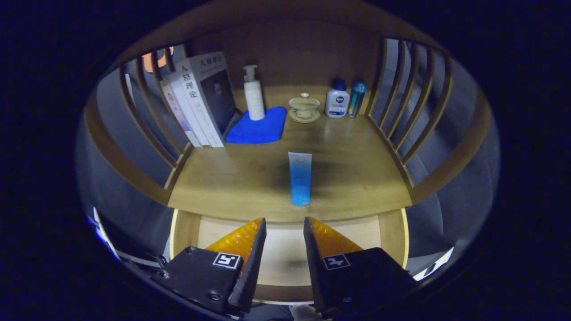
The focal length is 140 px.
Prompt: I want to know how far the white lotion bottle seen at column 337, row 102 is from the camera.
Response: 34.1 centimeters.

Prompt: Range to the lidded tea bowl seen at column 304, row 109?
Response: 32.4 centimeters.

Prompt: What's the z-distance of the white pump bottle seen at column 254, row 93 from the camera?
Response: 31.2 centimeters.

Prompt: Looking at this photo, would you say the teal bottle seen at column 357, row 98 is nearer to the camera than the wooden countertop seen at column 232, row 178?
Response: No.

